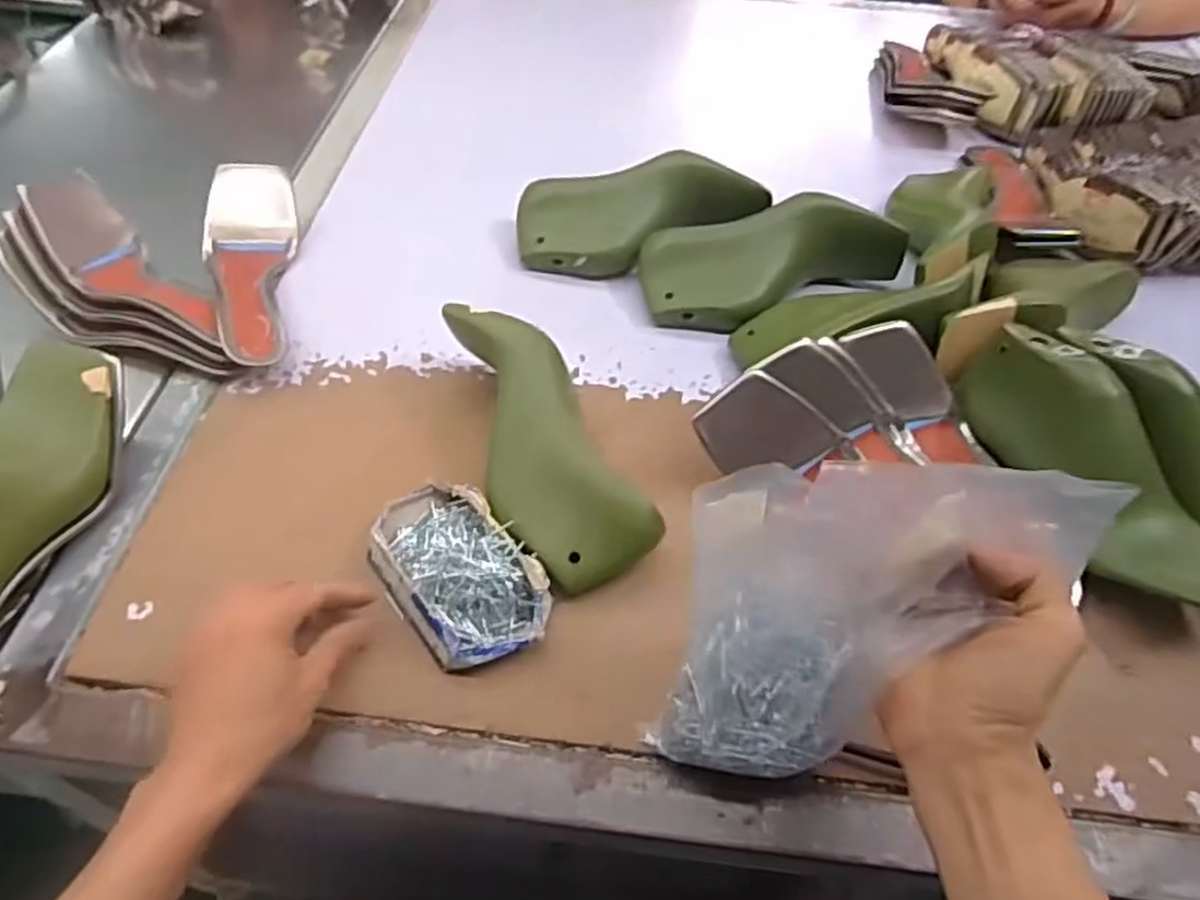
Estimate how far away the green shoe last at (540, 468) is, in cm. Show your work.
Edges: (446, 303), (617, 578)
True size: about 22.7 cm
Size in pixels = sqrt((617 - 446)^2 + (578 - 303)^2) = 324 px
Focal length: about 760 px
Depth = focal length * true size / size in pixels = 760 * 22.7 / 324 = 53.2 cm
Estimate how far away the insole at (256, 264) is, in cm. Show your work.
Edges: (261, 164), (233, 361)
True size: about 17.2 cm
Size in pixels = sqrt((261 - 233)^2 + (361 - 164)^2) = 199 px
Depth = focal length * true size / size in pixels = 760 * 17.2 / 199 = 65.7 cm
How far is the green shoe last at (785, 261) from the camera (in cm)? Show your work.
Edges: (644, 300), (902, 229)
True size: about 23.8 cm
Size in pixels = sqrt((902 - 644)^2 + (300 - 229)^2) = 268 px
Depth = focal length * true size / size in pixels = 760 * 23.8 / 268 = 67.5 cm
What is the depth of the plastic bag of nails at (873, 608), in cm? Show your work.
Edges: (695, 496), (1135, 496)
True size: about 20.6 cm
Size in pixels = 1135 - 695 = 440 px
Depth = focal length * true size / size in pixels = 760 * 20.6 / 440 = 35.6 cm
